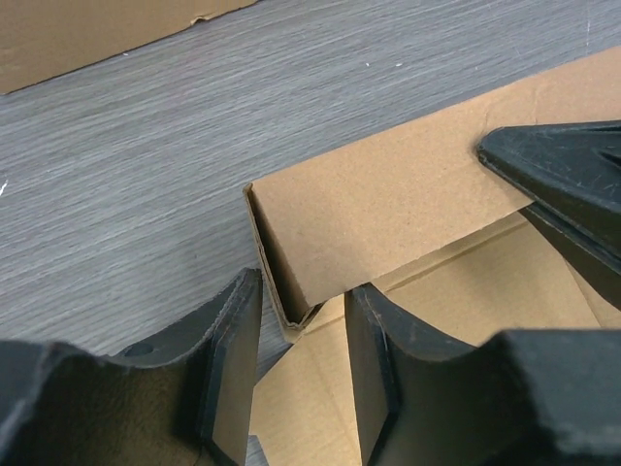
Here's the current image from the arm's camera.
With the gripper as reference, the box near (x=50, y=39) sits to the left.
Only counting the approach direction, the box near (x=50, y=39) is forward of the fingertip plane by 12.8 cm.
